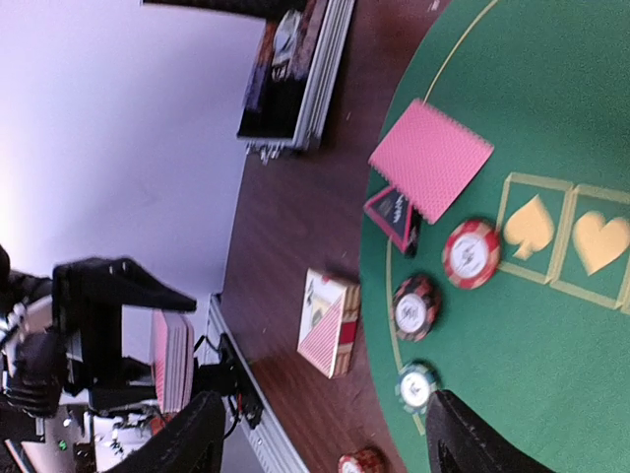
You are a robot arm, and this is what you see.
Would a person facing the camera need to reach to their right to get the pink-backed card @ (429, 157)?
No.
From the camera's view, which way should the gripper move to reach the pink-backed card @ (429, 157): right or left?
Right.
